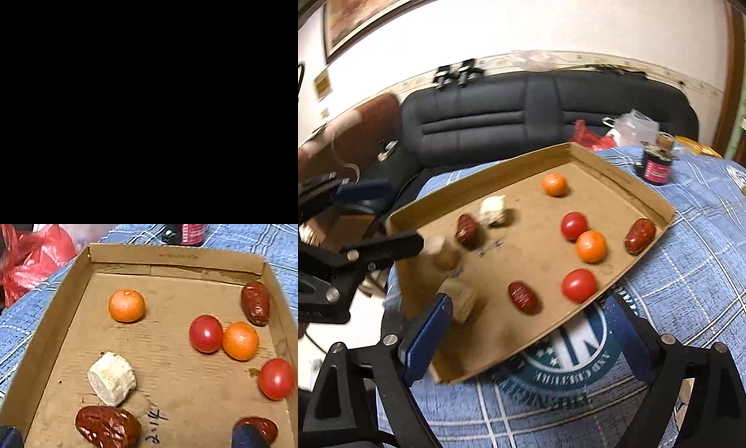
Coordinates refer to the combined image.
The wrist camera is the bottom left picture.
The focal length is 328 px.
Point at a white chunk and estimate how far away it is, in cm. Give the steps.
Location: (111, 378)
Edge pixels: (96, 362), (128, 396)
Size in pixels = √((128 − 96)² + (396 − 362)²) = 47 px
Real size ≈ 3.2 cm
Depth = focal length × real size / size in pixels = 328 × 3.2 / 47 = 22.3 cm
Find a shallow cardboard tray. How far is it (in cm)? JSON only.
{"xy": [289, 333], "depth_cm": 25.6}
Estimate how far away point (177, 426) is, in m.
0.220
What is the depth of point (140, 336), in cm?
28.9
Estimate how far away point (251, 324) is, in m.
0.304
